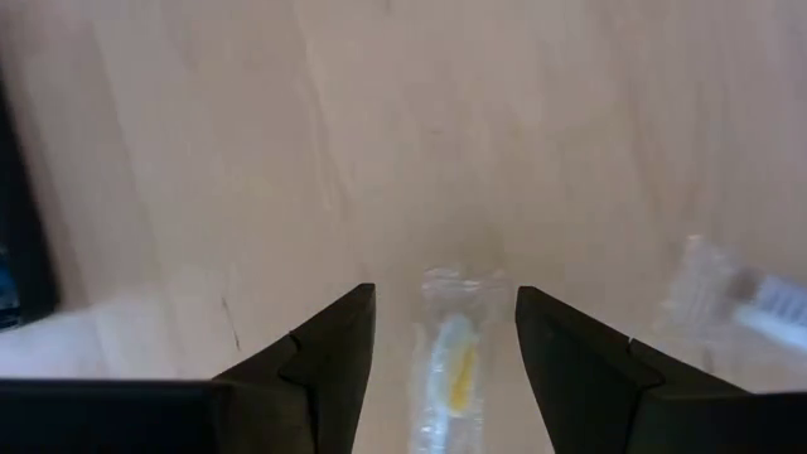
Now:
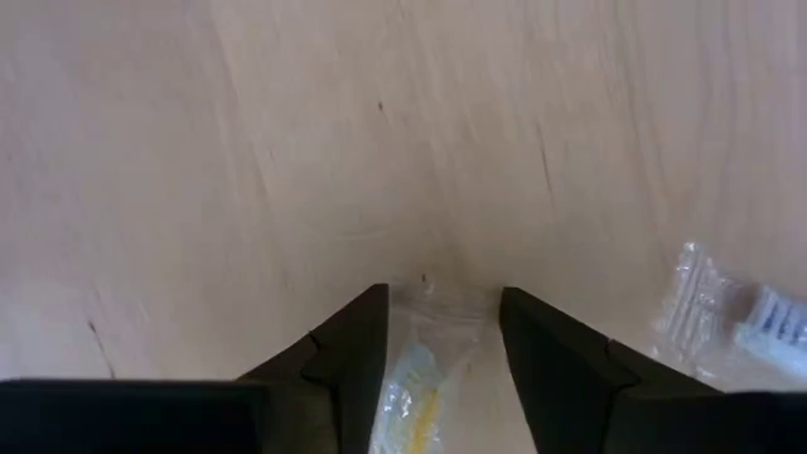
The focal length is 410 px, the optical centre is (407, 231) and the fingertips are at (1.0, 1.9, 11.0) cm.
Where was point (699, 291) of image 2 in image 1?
[703, 277]
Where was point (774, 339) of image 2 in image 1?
[775, 318]
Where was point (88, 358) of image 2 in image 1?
[221, 331]
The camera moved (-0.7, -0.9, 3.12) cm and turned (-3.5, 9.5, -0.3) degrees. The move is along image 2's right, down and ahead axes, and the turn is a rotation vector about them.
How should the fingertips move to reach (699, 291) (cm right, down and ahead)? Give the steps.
Match in image 1: (703, 277)
Lens distortion: small
With the camera's turn undone = (703, 277) rotated by (3.5, -9.5, 0.3) degrees = (609, 250)
Shift in x = 609 − 699 = -90 px
Pixels from centre = 609 − 407 = 202 px
Depth = (focal length × move right − pixels from centre × move ahead) ÷ shift = (410 × (-0.7) − 202 × 3.12) ÷ (-90) = (-287 − 630.24) ÷ (-90) = -917.24 ÷ (-90) = 10.2 cm
Right of the camera = (x − centre x) × depth ÷ focal length = (699 − 407) × 10.2 ÷ 410 = 7.3 cm
Down from the camera = (y − centre y) × depth ÷ focal length = (291 − 231) × 10.2 ÷ 410 = 1.5 cm
From the fingertips = (right, down, depth) − fingertips = (7.3, 1.5, 10.2) − (1.0, 1.9, 11.0) = (6.3, -0.4, -0.8) cm
Between the fingers? no
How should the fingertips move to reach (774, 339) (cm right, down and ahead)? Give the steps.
Match in image 1: (775, 318)
Lens distortion: small
With the camera's turn undone = (775, 318) rotated by (3.5, -9.5, 0.3) degrees = (664, 285)
Shift in x = 664 − 774 = -110 px
Pixels from centre = 664 − 407 = 257 px
Depth = (focal length × move right − pixels from centre × move ahead) ÷ shift = (410 × (-0.7) − 257 × 3.12) ÷ (-110) = (-287 − 801.84) ÷ (-110) = -1088.84 ÷ (-110) = 9.9 cm
Right of the camera ≈ 9.0 cm
Down from the camera ≈ 2.7 cm
From the fingertips = (right, down, depth) − fingertips = (9.0, 2.7, 9.9) − (1.0, 1.9, 11.0) = (8.0, 0.8, -1.1) cm
Between the fingers? no
